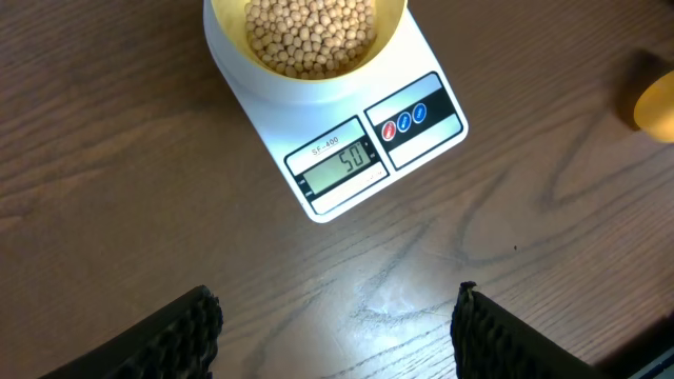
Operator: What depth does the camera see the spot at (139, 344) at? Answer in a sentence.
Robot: The camera's distance to the spot at (139, 344) comes out to 2.5 in.
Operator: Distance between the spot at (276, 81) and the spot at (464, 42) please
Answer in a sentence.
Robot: The 3D distance between the spot at (276, 81) and the spot at (464, 42) comes to 7.2 in.
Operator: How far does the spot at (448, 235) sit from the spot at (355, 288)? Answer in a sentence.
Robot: The 3D distance between the spot at (355, 288) and the spot at (448, 235) comes to 3.6 in.
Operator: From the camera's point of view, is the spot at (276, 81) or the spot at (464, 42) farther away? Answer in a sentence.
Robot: Depth comparison of the spot at (464, 42) and the spot at (276, 81): the farther is the spot at (464, 42).
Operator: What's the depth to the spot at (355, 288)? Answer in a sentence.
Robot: Measured from the camera, the spot at (355, 288) is 11.5 in away.
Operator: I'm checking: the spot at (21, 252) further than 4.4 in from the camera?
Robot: Yes
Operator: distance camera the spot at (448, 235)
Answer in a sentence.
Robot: Relative to the camera, the spot at (448, 235) sits at a depth of 11.7 in.
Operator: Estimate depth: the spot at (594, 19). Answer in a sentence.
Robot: The spot at (594, 19) is at a depth of 12.0 in.
